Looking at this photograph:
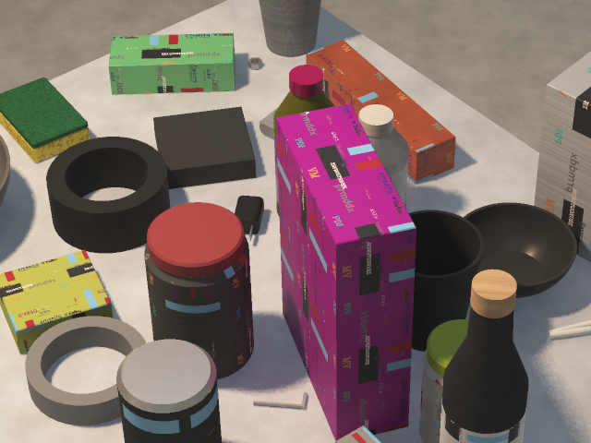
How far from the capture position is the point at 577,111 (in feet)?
4.395

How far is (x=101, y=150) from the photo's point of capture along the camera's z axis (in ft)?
4.871

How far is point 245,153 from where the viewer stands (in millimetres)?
1511

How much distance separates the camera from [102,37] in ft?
9.645

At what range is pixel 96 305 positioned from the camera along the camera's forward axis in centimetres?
135.5

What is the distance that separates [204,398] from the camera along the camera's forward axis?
116.9cm

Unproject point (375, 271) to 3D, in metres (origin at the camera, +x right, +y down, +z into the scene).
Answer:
(0.058, 0.036, 1.159)

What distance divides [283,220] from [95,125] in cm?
35.7

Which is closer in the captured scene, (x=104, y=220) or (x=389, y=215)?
(x=389, y=215)

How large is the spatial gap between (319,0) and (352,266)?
554mm

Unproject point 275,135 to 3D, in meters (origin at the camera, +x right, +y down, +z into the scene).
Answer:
(-0.018, -0.076, 1.418)

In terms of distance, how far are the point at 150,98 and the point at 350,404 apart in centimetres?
49.7

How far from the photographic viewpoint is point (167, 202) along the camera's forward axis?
1.467m

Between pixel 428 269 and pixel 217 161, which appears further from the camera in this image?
pixel 217 161

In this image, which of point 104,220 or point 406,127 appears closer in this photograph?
point 104,220

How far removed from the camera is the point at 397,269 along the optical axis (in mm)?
1164

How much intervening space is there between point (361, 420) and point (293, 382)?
0.085m
